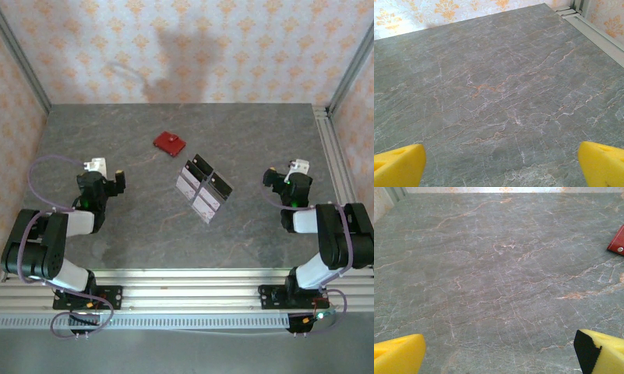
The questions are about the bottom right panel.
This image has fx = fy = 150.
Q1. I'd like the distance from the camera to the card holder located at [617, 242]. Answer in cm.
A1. 22.7 centimetres.

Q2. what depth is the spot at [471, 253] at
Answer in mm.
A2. 253 millimetres.

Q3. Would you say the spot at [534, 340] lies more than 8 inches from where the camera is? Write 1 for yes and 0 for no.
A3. 0

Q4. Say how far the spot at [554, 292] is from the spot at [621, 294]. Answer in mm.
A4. 83 millimetres.

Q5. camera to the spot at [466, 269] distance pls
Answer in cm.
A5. 23.1 centimetres.

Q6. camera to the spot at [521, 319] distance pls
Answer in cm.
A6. 17.7 centimetres.

